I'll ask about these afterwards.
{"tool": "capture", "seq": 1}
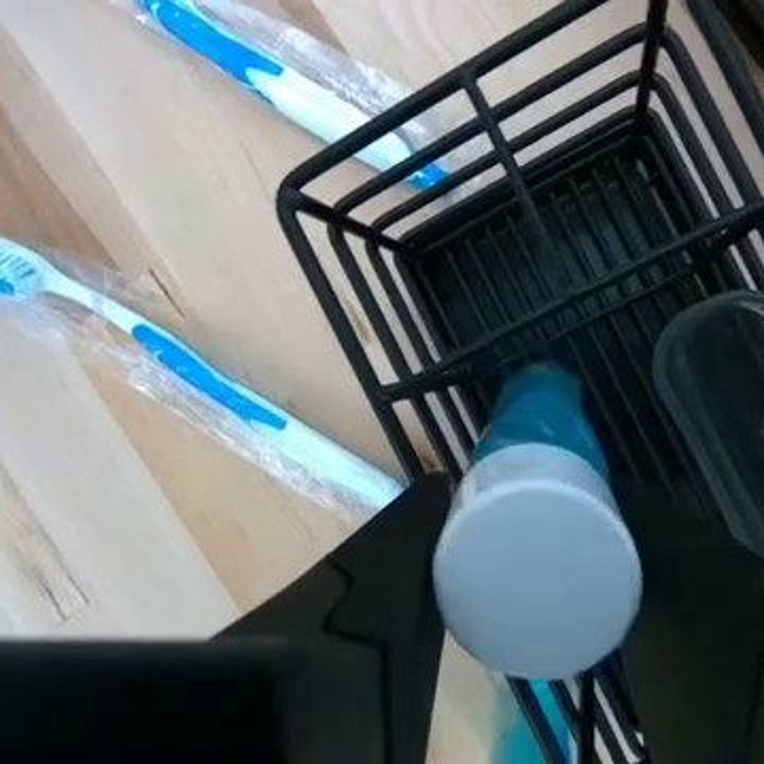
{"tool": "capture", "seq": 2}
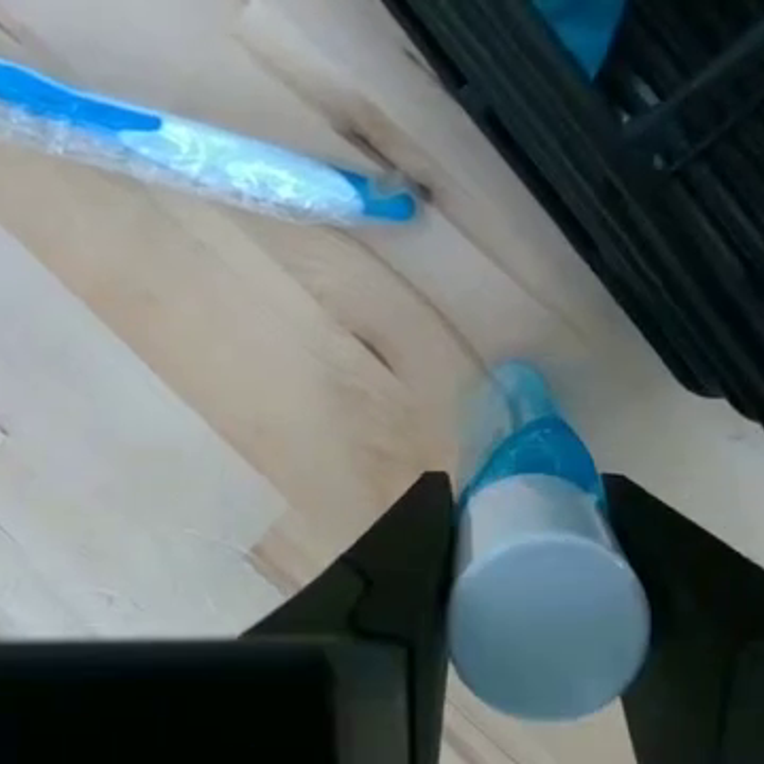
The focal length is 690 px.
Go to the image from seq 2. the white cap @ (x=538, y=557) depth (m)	0.070
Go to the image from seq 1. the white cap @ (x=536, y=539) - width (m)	0.022
